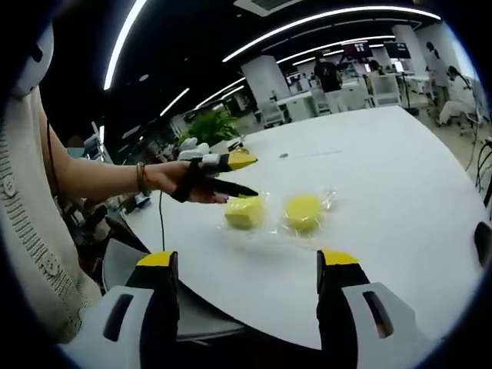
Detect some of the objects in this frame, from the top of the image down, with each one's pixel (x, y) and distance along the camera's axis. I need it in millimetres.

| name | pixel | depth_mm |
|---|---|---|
| white office chair | [321, 106] | 2648 |
| white office chair | [272, 115] | 3395 |
| green potted plant | [212, 127] | 884 |
| yellow wrapped block | [240, 213] | 405 |
| yellow wrapped block | [303, 213] | 312 |

